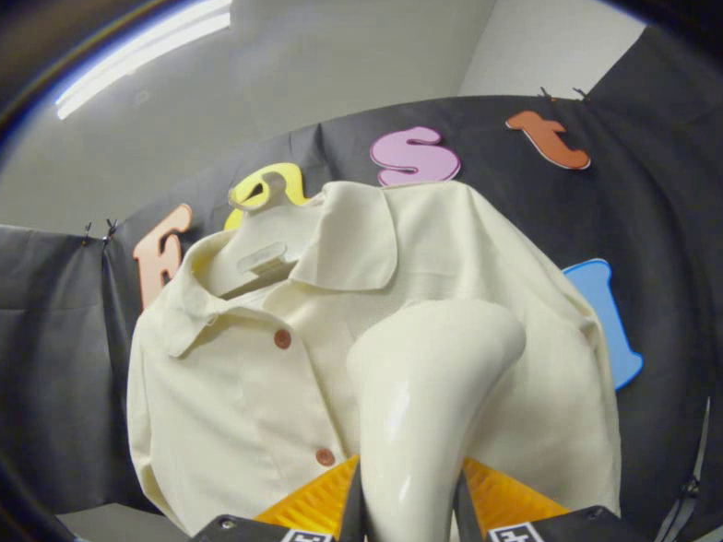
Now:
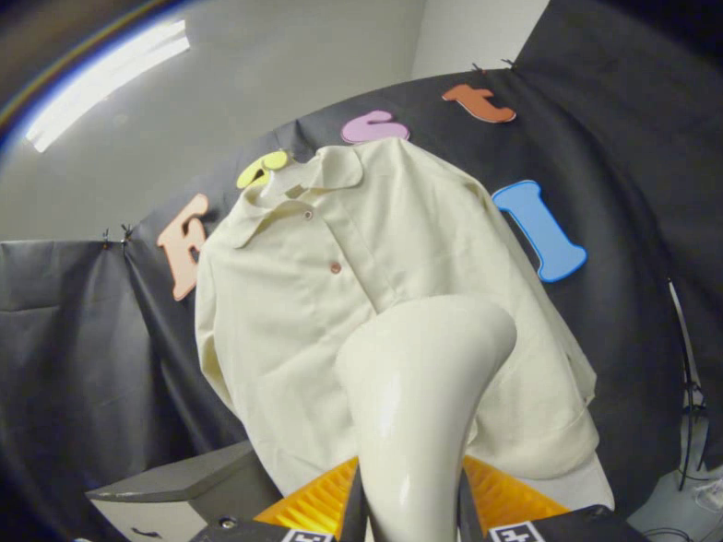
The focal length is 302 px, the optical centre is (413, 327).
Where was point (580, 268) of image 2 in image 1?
[633, 380]
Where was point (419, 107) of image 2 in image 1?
[474, 131]
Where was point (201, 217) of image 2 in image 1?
[180, 235]
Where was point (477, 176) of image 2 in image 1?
[542, 247]
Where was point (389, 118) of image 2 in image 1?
[436, 140]
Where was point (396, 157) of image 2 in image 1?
[454, 222]
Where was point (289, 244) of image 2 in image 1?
[233, 384]
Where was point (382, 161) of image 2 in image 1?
[427, 227]
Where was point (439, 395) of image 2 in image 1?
moved
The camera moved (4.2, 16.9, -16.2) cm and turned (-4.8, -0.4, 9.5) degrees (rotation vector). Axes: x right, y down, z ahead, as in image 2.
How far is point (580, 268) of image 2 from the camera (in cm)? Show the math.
In image 1: (633, 380)
Lens distortion: too large to triangulate
Depth by eye: about 63.9 cm
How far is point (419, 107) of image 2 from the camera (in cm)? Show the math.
In image 1: (474, 131)
Lens distortion: too large to triangulate
Depth by eye: about 70.5 cm
